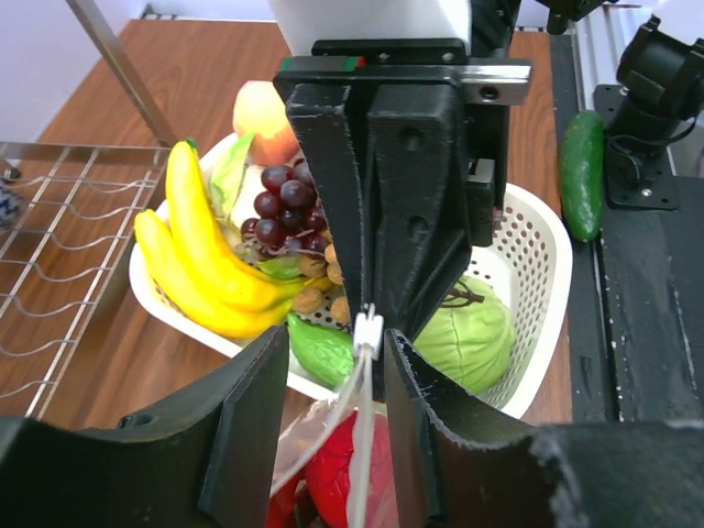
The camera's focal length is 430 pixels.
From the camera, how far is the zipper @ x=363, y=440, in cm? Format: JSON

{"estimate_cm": 15.4}

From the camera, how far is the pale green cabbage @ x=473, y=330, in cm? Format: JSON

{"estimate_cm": 30.5}

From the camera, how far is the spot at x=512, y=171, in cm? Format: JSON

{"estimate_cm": 50.7}

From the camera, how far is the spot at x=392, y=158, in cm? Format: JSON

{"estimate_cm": 13.0}

